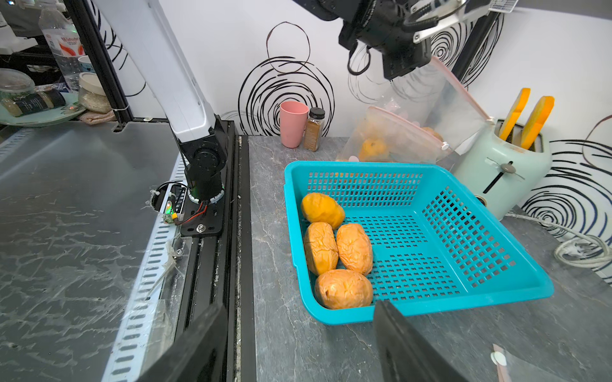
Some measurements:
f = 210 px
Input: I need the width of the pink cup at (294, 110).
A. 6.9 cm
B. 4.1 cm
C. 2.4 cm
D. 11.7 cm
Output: A. 6.9 cm
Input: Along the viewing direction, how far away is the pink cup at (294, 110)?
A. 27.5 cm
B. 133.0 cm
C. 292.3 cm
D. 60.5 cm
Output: D. 60.5 cm
